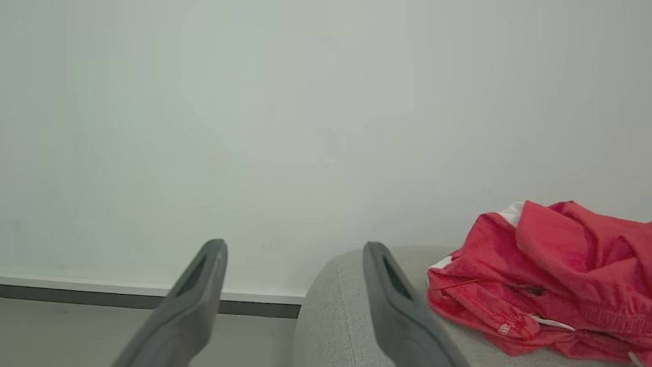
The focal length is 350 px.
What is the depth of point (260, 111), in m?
0.627
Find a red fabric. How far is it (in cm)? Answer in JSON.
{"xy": [645, 284], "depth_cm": 23.7}
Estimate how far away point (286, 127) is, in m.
0.639
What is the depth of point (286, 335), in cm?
78.3
